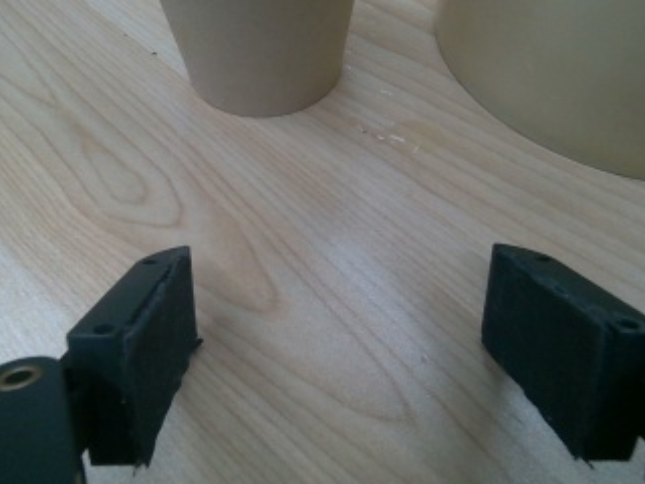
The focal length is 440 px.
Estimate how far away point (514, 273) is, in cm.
7.9
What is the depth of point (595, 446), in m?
0.062
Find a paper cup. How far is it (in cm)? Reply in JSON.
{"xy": [263, 45], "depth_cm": 11.7}
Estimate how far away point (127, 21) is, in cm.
16.7
